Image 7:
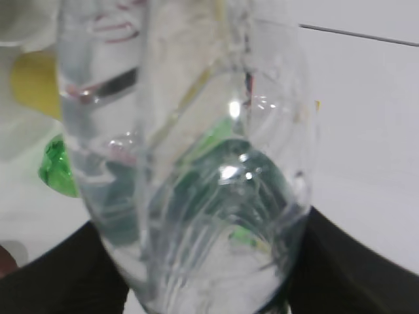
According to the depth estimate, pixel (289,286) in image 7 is 97mm from the camera.
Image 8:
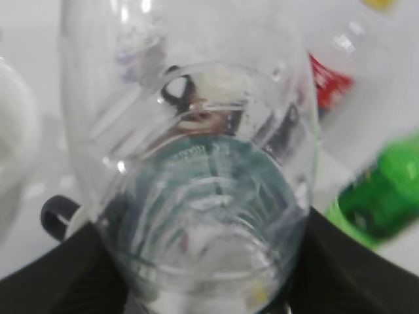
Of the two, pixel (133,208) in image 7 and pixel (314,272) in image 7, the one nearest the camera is pixel (314,272) in image 7.
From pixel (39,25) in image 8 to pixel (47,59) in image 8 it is 89mm.
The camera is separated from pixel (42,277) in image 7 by 66mm.
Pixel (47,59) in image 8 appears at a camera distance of 421mm.
